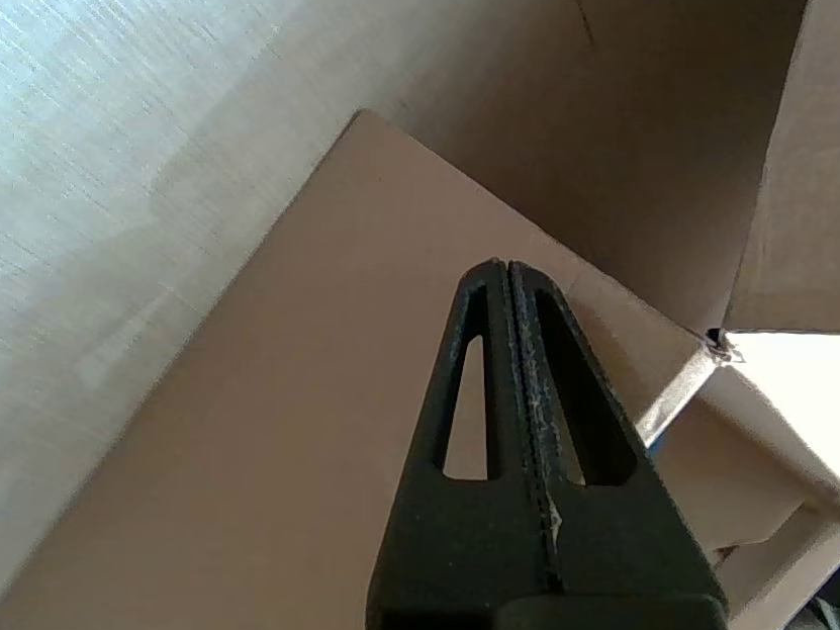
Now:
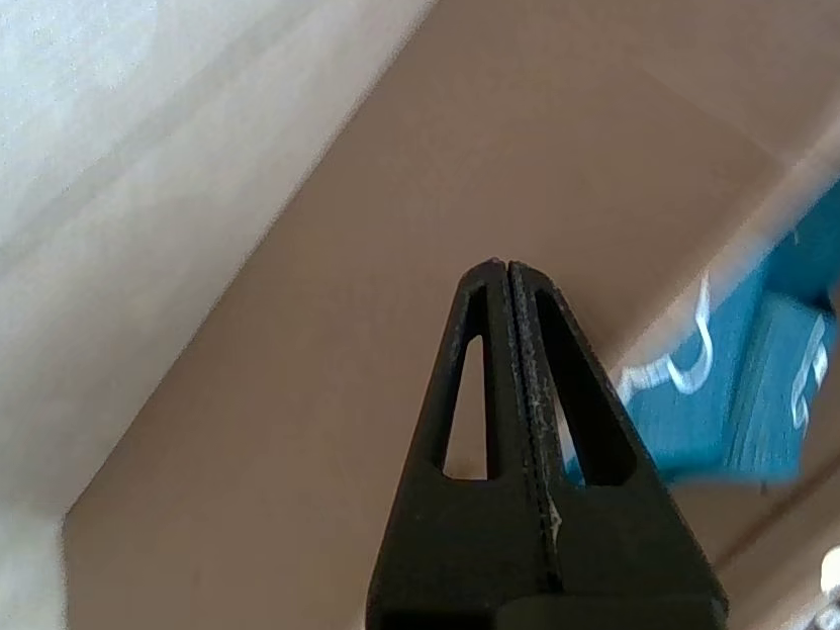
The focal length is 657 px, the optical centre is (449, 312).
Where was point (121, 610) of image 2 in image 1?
out of view
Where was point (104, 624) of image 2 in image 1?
out of view
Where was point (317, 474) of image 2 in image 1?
out of view
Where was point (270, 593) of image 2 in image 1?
out of view
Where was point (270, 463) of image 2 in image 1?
out of view
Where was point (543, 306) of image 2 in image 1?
on the gripper
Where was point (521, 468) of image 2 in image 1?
on the gripper
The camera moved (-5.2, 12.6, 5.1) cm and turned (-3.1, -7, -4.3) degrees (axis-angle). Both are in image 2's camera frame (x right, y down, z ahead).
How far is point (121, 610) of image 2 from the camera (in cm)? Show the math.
Same point in image 1: out of view, so can't triangulate
Estimated depth ≈ 20.6 cm
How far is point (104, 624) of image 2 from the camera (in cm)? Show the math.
Same point in image 1: out of view, so can't triangulate
Estimated depth ≈ 21.0 cm
